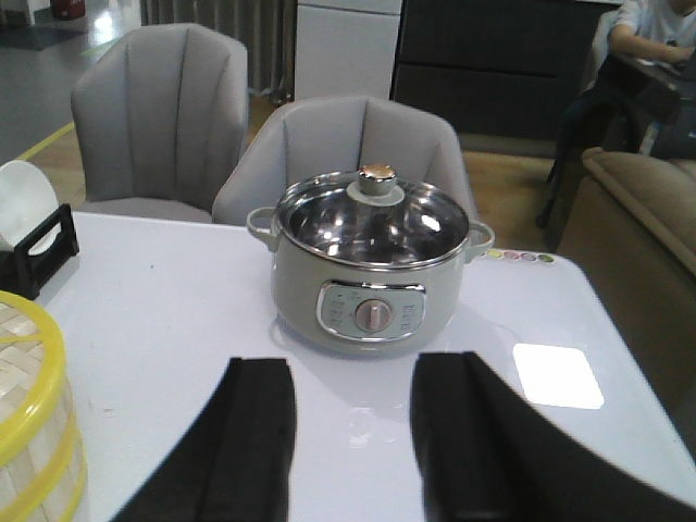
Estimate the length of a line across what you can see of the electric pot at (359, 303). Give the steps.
Actual size ≈ 25.1 cm
Opposite edges: (274, 207), (454, 310)
Size in pixels = √((454 − 274)² + (310 − 207)²) = 207 px
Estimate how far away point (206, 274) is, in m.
0.768
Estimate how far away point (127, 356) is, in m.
0.620
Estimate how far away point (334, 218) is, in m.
0.642
